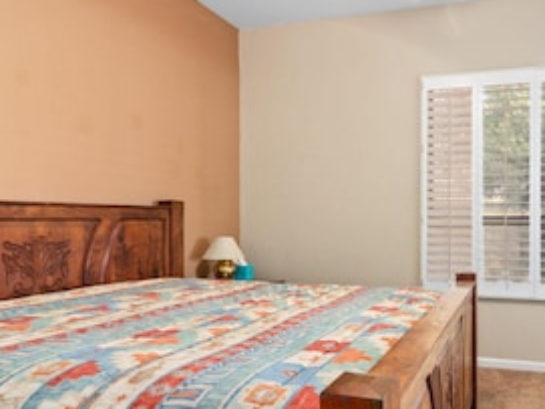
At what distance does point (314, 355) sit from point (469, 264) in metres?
2.47

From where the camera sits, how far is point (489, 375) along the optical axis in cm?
305

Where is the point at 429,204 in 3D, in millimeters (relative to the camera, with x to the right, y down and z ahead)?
(1238, 0, 3524)

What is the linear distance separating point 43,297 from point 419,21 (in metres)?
3.08

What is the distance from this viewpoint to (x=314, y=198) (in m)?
4.07

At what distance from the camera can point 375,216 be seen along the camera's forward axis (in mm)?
3794

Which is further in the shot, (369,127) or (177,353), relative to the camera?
(369,127)

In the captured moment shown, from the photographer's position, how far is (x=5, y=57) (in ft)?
9.25

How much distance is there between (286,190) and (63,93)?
68.9 inches

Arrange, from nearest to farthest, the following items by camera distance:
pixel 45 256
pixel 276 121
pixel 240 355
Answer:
pixel 240 355 < pixel 45 256 < pixel 276 121

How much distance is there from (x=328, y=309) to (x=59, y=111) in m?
1.94

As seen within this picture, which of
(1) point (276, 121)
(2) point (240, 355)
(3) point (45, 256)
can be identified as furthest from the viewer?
(1) point (276, 121)

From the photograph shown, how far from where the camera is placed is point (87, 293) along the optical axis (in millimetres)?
2683

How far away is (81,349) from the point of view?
1.49m

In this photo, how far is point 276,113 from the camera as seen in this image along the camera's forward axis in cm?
428

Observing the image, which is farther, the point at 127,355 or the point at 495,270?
the point at 495,270

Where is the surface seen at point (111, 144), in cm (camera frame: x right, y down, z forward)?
(-90, -35, 332)

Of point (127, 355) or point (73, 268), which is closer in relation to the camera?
point (127, 355)

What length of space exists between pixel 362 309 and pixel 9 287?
173 centimetres

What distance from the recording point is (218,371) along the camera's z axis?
1179mm

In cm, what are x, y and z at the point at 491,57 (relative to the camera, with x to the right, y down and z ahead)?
(166, -111, 335)

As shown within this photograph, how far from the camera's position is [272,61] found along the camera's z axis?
14.2 feet

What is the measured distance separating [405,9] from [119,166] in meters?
2.37
